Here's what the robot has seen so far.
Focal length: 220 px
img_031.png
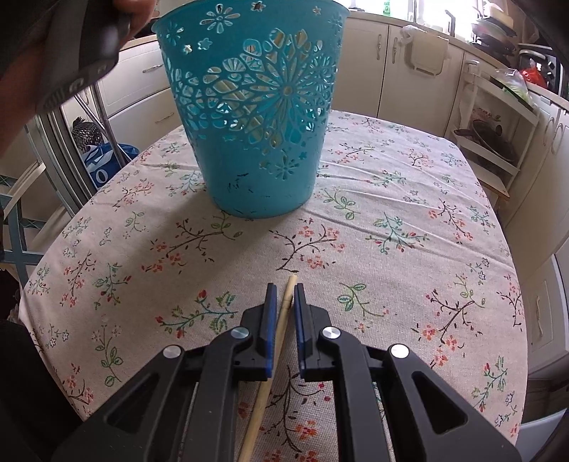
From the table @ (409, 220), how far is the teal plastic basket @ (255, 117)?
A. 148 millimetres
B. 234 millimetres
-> A. 148 millimetres
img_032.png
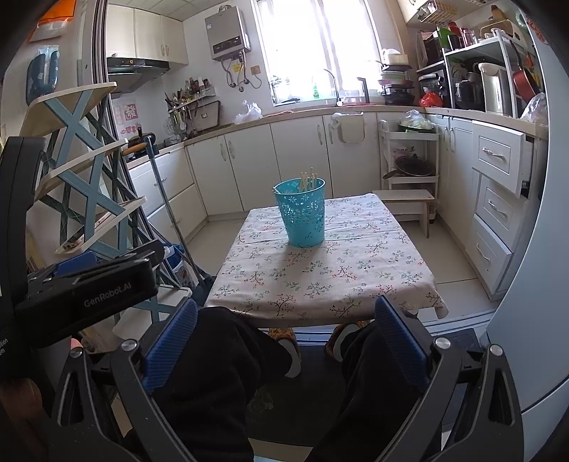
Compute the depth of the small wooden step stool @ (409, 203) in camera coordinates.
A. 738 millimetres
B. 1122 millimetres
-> B. 1122 millimetres
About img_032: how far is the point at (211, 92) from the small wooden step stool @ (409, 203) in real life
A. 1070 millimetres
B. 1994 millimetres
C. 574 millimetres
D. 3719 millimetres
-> B. 1994 millimetres
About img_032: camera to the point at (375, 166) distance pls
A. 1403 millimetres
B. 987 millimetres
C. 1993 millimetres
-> A. 1403 millimetres
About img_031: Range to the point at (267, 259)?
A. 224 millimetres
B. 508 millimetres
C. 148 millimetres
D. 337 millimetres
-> C. 148 millimetres
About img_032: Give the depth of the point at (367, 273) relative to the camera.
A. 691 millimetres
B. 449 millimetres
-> B. 449 millimetres
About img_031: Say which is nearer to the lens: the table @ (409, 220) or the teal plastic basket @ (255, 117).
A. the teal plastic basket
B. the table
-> A. the teal plastic basket
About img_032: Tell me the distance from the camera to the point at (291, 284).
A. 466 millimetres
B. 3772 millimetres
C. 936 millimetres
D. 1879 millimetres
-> A. 466 millimetres
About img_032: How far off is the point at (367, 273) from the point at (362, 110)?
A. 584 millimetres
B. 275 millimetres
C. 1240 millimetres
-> C. 1240 millimetres
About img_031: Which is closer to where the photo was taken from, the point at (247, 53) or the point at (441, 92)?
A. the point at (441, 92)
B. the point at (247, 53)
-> B. the point at (247, 53)
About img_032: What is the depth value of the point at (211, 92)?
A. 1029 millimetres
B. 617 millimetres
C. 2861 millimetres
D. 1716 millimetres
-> D. 1716 millimetres
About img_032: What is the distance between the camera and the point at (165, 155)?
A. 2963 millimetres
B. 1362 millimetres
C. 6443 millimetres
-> B. 1362 millimetres
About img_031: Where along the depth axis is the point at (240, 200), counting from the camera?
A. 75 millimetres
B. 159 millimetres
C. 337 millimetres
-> B. 159 millimetres
